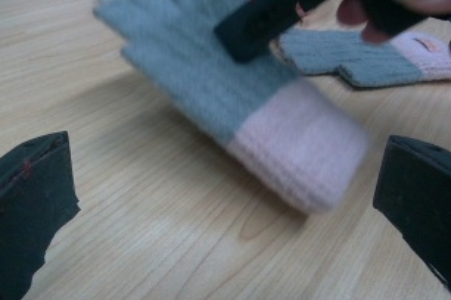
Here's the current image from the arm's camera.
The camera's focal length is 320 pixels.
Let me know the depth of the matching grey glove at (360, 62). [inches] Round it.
Approx. 11in
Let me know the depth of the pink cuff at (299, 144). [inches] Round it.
Approx. 6in
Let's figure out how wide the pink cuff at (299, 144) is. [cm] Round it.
Approx. 5cm
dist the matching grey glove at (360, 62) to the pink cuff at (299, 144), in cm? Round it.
Approx. 16cm
